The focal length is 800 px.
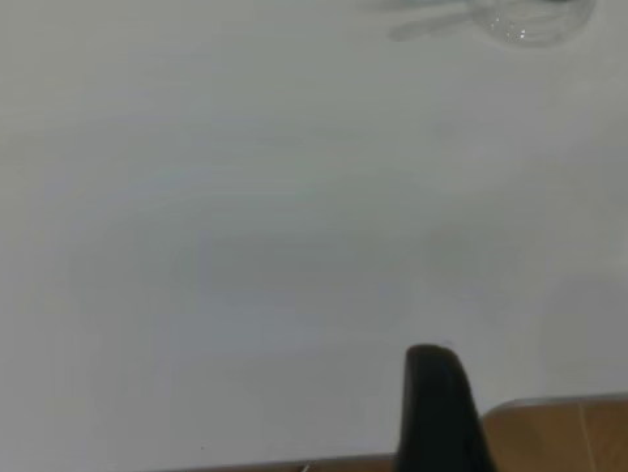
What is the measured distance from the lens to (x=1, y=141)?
532 mm

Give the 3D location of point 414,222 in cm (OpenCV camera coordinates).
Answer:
(6.4, -0.8, 51.1)

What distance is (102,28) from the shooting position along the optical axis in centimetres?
57.0

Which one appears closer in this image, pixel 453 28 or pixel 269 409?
pixel 269 409

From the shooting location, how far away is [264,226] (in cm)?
50.9

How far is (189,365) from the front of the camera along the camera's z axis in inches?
18.64

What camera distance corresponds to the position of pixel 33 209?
1.681ft

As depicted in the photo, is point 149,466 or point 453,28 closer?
point 149,466

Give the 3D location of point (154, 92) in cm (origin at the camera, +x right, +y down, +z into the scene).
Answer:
(-11.0, -9.9, 54.9)

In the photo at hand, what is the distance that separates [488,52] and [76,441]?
37.1 centimetres

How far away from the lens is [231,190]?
519 millimetres

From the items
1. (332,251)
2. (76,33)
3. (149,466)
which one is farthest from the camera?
(76,33)

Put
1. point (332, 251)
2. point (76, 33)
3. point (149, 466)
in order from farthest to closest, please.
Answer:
point (76, 33) > point (332, 251) > point (149, 466)

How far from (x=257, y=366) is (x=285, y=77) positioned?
20.5 centimetres

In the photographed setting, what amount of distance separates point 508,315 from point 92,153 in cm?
28.7

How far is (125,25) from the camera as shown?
57.2 cm

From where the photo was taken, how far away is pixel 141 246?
503mm

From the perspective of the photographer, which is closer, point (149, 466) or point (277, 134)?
point (149, 466)

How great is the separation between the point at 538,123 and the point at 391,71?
0.106 m

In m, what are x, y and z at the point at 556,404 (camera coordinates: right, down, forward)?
(0.141, 0.098, 0.472)

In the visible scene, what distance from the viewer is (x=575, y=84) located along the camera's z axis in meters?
0.553

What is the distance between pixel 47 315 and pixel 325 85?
0.780ft

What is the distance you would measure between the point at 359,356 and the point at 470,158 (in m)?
0.154
